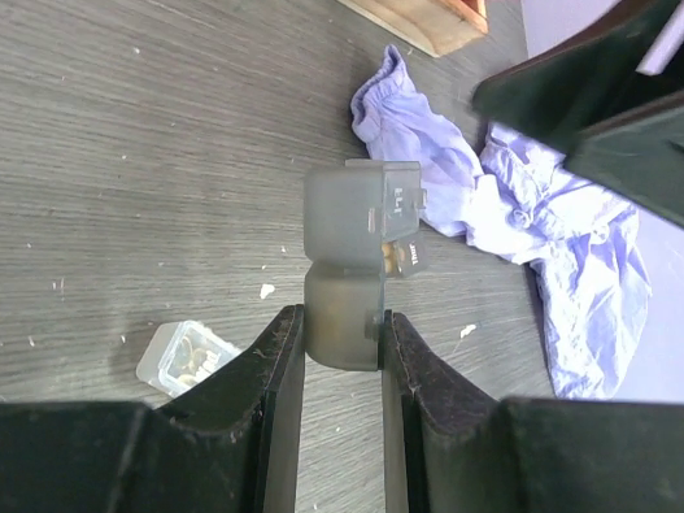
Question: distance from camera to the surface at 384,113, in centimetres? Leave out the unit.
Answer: 36.4

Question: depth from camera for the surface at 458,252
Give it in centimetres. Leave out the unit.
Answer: 45.5

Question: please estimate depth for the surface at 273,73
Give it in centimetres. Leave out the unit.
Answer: 30.3

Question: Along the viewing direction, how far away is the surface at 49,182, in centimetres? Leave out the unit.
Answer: 19.7

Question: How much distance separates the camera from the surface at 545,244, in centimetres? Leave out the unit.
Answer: 54.0

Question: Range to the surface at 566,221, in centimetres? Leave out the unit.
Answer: 52.8

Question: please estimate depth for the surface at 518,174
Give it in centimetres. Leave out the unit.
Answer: 49.0

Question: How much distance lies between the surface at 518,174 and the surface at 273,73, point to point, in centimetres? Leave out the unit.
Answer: 28.3

